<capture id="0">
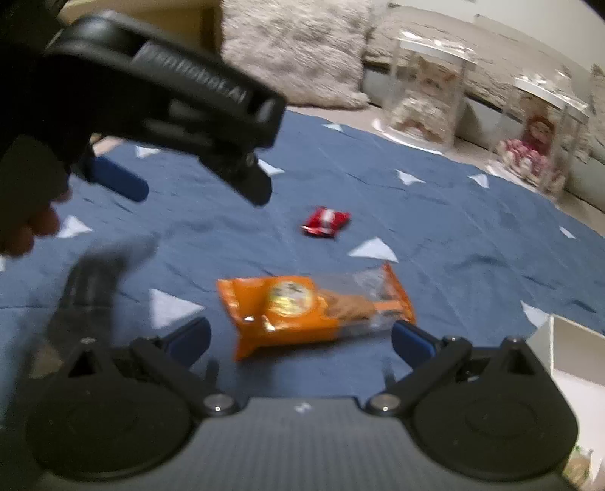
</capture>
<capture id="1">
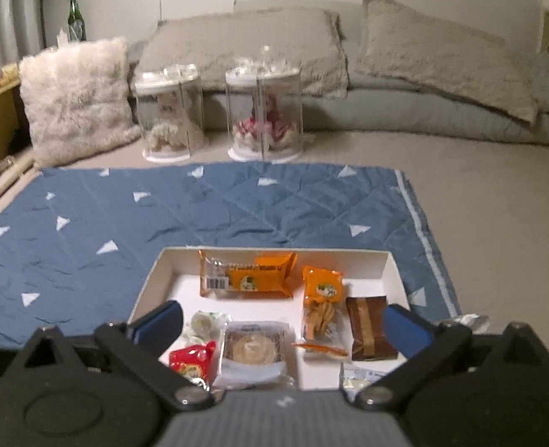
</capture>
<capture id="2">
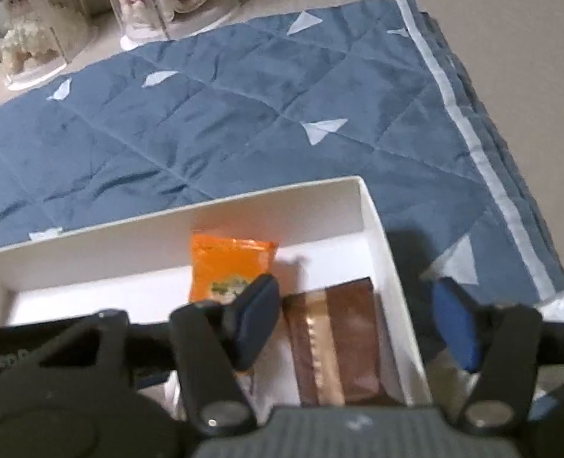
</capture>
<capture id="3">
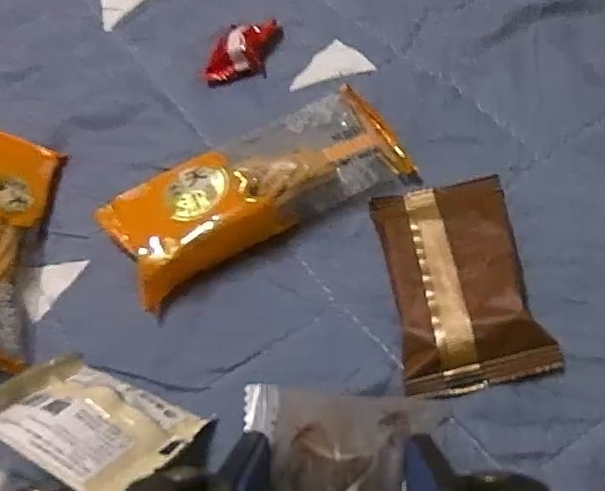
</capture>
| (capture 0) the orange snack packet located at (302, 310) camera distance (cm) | 17.6 |
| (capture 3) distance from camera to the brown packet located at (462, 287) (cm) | 22.6 |
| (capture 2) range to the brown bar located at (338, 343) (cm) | 23.5 |
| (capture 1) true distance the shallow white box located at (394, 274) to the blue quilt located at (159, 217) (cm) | 41.8 |
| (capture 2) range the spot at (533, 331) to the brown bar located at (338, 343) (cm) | 16.4 |
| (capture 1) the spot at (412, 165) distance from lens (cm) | 72.7 |
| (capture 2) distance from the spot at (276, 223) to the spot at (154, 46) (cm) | 35.3 |
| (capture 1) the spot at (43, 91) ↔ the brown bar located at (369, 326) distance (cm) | 98.2 |
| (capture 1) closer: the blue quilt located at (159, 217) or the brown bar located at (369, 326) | brown bar |
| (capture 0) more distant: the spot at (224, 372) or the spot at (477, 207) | spot at (477, 207) |
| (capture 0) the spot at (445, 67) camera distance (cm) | 39.9 |
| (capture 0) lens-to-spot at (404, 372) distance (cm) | 17.0 |
